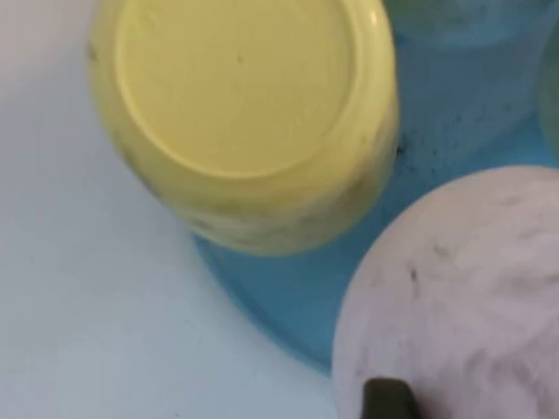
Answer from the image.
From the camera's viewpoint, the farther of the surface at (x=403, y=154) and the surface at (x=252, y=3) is the surface at (x=403, y=154).
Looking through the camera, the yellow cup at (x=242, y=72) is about 0.140 m away.
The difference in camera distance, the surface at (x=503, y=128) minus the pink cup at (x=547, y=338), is 0.188 m.
